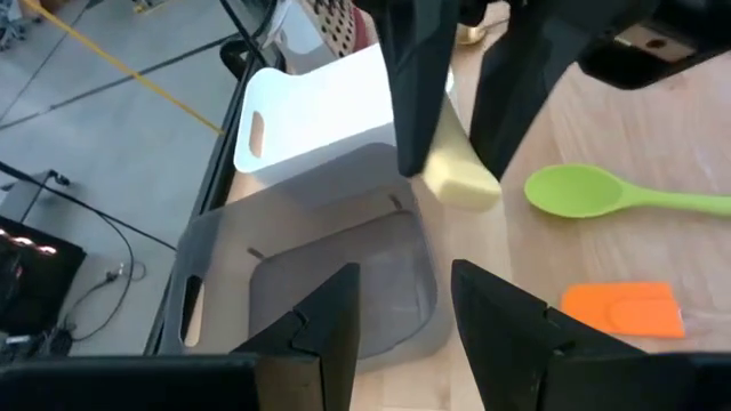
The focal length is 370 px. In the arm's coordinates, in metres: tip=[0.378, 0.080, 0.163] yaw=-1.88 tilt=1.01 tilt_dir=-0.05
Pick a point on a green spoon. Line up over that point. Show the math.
Green spoon: at (575, 190)
Where the gripper would land: (486, 376)
Error right in the image ~ 0.085 m
Error up in the image ~ 0.114 m
Image right, in the arm's axes = (cos(yaw), sin(yaw)) = (cos(-1.88), sin(-1.88)) = (-0.304, -0.953)
Image up, in the arm's axes = (-sin(yaw), cos(yaw)) = (0.953, -0.304)
Move = error right * image right + error up * image up = 0.085 * (-0.304, -0.953) + 0.114 * (0.953, -0.304) = (0.083, -0.116) m
Target = tip + move = (0.378, 0.080) + (0.083, -0.116) = (0.461, -0.036) m
Length of the move = sqrt(0.083**2 + (-0.116)**2) = 0.143 m
Lined up before moving (within 0.02 m)? 0.143 >= 0.02, so no
